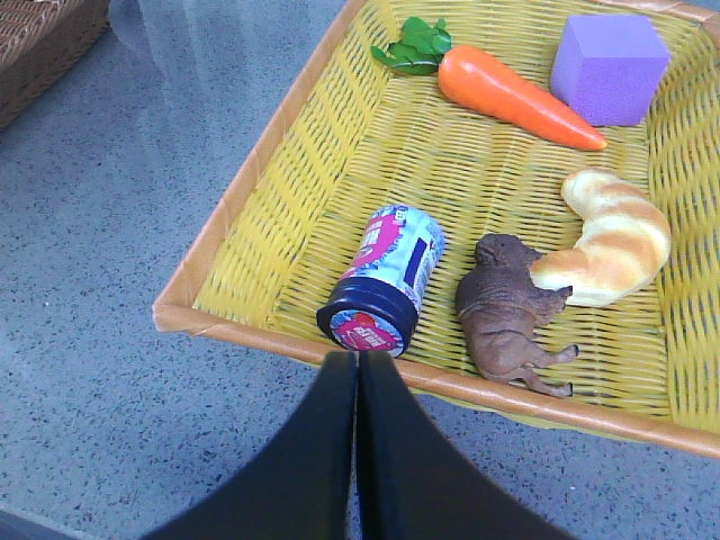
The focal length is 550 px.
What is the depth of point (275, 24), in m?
0.54
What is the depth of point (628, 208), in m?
0.33
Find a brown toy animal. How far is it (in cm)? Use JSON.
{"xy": [512, 311], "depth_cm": 29.5}
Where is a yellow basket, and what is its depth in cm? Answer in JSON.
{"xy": [259, 168], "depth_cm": 30.8}
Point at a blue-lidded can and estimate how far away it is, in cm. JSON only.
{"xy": [383, 282], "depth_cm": 27.5}
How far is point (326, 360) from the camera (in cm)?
10.8
